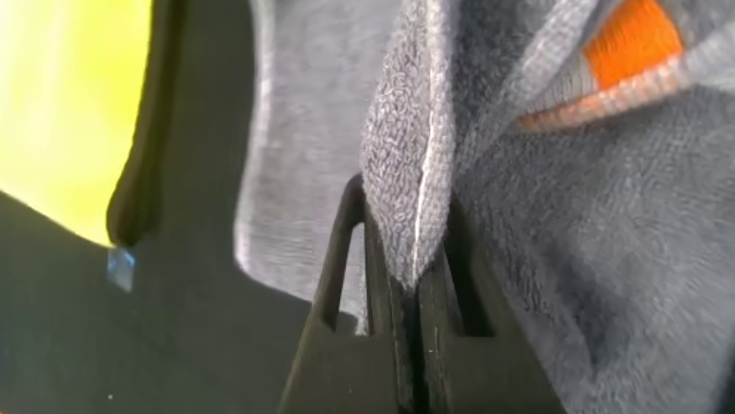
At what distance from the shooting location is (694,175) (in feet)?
0.60

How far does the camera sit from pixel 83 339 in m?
0.30

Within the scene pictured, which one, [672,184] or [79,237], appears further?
[79,237]

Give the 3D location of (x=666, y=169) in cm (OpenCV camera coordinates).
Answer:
(11.4, -1.4, 18.5)

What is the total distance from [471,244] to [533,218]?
96mm

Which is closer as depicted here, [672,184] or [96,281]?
[672,184]

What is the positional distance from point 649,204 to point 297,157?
16.1 cm

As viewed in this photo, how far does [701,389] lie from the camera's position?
19.8cm

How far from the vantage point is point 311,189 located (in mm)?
252

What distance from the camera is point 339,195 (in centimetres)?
24.9

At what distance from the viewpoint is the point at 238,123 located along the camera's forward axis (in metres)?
0.22

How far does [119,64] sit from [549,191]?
0.687 ft

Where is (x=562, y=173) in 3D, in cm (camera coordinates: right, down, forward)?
(8.1, -1.4, 20.0)

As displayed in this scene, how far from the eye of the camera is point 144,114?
0.764 feet

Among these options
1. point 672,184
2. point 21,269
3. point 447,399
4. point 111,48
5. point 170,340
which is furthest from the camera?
point 21,269

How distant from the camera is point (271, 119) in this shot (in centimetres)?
24.9

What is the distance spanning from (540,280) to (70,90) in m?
0.25

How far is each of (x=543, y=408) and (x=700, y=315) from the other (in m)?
0.14

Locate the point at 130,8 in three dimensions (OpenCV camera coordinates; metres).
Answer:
(-0.111, -0.093, 0.221)

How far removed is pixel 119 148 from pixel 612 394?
258mm

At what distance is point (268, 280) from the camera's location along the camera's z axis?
0.895ft

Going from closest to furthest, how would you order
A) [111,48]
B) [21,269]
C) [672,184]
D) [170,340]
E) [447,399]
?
[447,399] → [672,184] → [111,48] → [170,340] → [21,269]

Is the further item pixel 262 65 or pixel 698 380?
pixel 262 65
